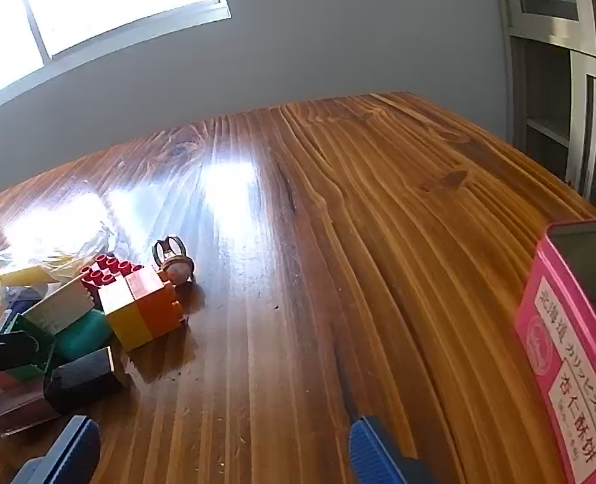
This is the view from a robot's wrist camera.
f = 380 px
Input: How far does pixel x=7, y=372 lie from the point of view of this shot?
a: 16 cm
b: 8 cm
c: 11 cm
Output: a
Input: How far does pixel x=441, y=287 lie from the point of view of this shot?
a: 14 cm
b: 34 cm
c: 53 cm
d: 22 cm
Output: d
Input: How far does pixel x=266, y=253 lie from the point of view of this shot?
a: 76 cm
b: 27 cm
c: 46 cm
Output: b
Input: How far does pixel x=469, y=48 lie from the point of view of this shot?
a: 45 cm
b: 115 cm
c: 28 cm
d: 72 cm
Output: b
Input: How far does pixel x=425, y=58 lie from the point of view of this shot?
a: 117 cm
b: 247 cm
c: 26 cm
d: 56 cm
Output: a
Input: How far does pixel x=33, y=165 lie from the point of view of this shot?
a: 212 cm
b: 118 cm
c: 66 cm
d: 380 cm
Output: b
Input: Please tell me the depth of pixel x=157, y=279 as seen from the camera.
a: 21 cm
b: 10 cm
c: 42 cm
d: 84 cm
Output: a
